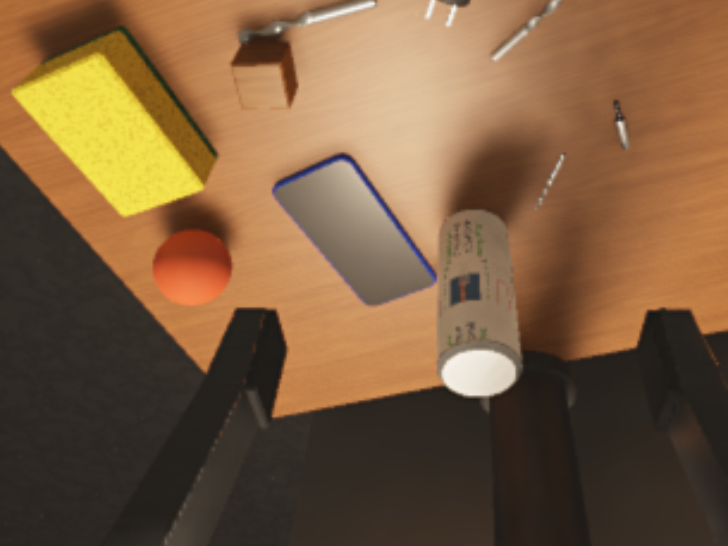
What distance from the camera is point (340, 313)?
1.892 ft

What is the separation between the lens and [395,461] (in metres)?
0.76

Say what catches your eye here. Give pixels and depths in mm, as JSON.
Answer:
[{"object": "can", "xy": [476, 306], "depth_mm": 408}, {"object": "cube", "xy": [266, 75], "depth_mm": 391}]

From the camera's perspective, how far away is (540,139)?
435 mm

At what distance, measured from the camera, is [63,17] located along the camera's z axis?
0.41 m

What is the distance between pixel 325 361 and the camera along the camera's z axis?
0.62 metres

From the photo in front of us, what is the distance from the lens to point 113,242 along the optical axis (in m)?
0.54
